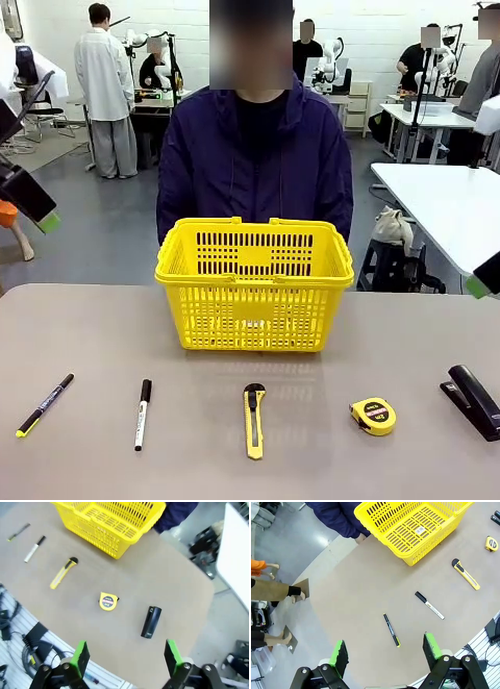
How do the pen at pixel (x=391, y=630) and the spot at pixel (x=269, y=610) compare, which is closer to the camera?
Closer: the pen at pixel (x=391, y=630)

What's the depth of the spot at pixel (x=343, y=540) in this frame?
Around 1.71 meters.

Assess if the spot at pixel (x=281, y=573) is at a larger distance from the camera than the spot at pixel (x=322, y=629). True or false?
True

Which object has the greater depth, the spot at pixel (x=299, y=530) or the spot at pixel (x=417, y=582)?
That would be the spot at pixel (x=299, y=530).

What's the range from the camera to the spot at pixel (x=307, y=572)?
It's roughly 1.84 meters from the lens.

